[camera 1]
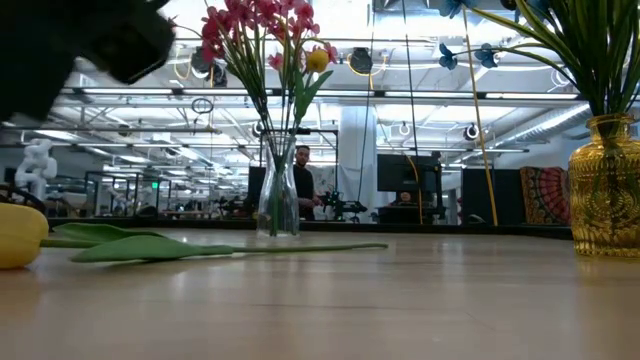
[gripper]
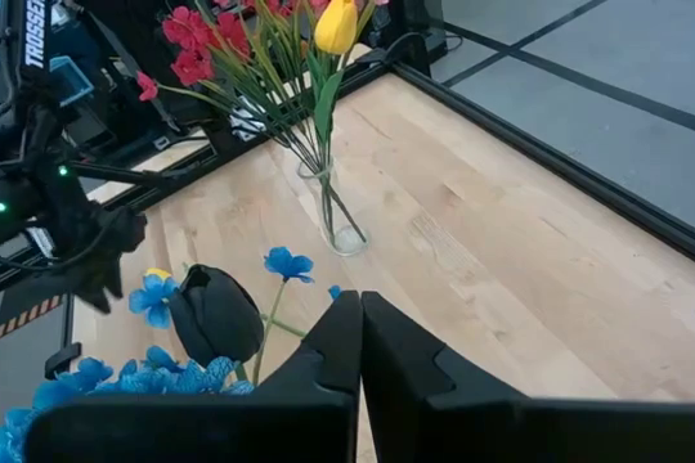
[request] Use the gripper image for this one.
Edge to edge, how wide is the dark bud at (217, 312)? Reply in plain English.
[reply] That'd be about 0.032 meters.
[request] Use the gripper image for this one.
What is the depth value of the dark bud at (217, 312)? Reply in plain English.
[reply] Roughly 0.158 meters from the viewpoint.
